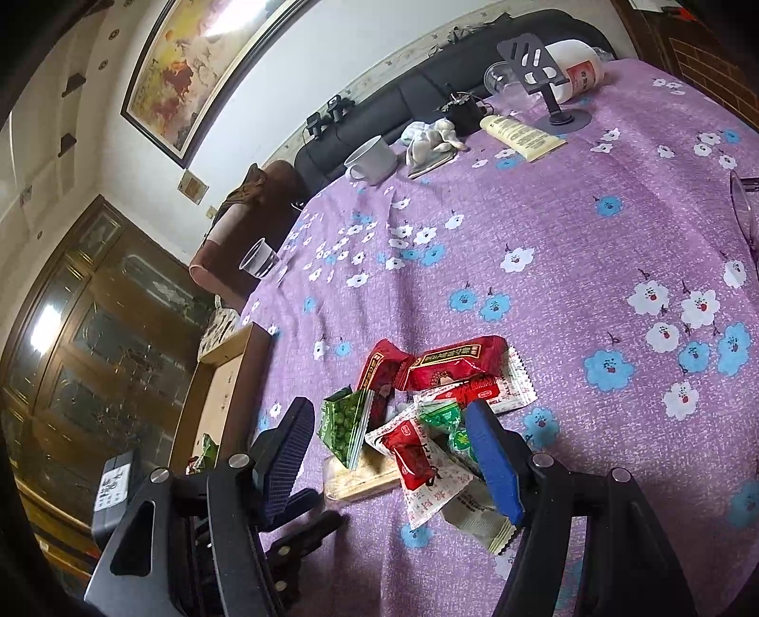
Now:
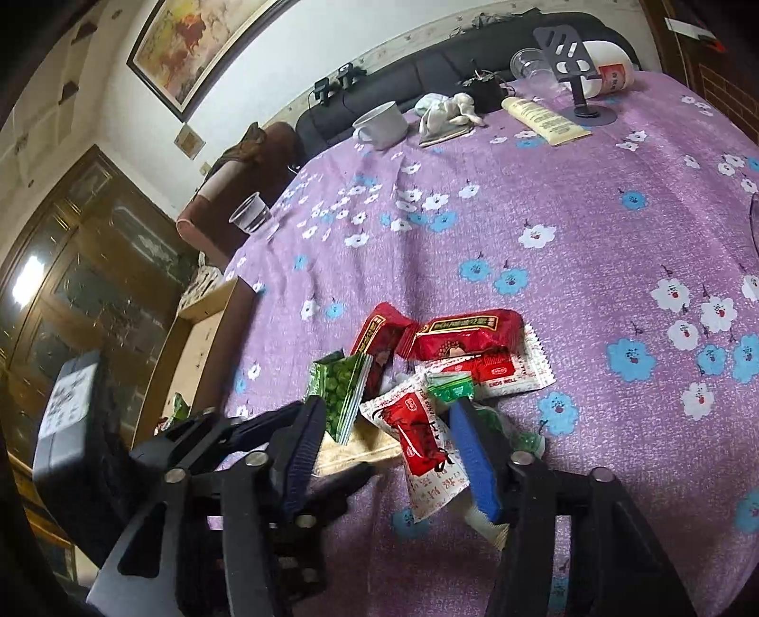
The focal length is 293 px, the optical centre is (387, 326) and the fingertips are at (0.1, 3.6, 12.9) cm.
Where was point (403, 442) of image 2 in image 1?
[398, 462]
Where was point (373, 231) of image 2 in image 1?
[371, 270]
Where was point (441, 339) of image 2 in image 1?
[432, 370]
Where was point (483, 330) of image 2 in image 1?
[466, 359]
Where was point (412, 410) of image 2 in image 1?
[406, 435]
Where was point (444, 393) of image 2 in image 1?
[435, 419]
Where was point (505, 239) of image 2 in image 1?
[489, 267]
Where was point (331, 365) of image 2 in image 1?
[338, 401]
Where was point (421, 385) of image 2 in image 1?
[415, 413]
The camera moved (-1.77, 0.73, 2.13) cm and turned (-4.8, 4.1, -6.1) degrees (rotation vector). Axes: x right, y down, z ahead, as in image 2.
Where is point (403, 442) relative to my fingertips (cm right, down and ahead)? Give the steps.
Match in image 1: (398, 462)
Lens distortion: small
With the camera's turn undone = (398, 462) rotated by (4.8, -4.1, 6.1) degrees = (364, 433)
Disparity in x = 364 − 403 = -39 px
Pixels from centre = 364 − 387 = -23 px
Depth = (focal length × move right − pixels from centre × move ahead) ÷ disparity = (293 × (-1.77) − (-23) × 2.13) ÷ (-39) = (-518.61 − (-48.99)) ÷ (-39) = -469.62 ÷ (-39) = 12.0 cm
Right of the camera ≈ 0.7 cm
Down from the camera ≈ 5.1 cm
From the fingertips = (right, down, depth) − fingertips = (0.7, 5.1, 12.0) − (0.1, 3.6, 12.9) = (0.6, 1.5, -0.9) cm
Between the fingers? maybe
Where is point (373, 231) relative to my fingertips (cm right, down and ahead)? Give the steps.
Match in image 1: (371, 270)
Lens distortion: small
With the camera's turn undone = (371, 270) rotated by (4.8, -4.1, 6.1) degrees = (357, 241)
Disparity in x = 357 − 373 = -16 px
Pixels from centre = 357 − 387 = -30 px
Depth = (focal length × move right − pixels from centre × move ahead) ÷ disparity = (293 × (-1.77) − (-30) × 2.13) ÷ (-16) = (-518.61 − (-63.9)) ÷ (-16) = -454.71 ÷ (-16) = 28.4 cm
Right of the camera ≈ -1.4 cm
Down from the camera ≈ -9.6 cm
From the fingertips = (right, down, depth) − fingertips = (-1.4, -9.6, 28.4) − (0.1, 3.6, 12.9) = (-1.5, -13.2, 15.5) cm
Between the fingers? no
